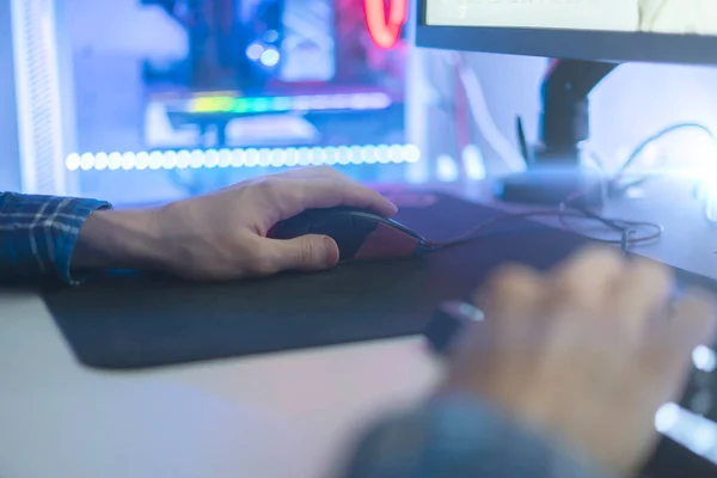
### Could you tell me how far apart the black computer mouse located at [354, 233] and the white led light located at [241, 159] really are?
0.527m

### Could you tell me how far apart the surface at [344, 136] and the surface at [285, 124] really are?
0.071m

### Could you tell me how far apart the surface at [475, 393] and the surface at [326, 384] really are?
0.087m

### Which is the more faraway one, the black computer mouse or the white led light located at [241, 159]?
the white led light

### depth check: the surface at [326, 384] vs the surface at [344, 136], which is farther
the surface at [344, 136]

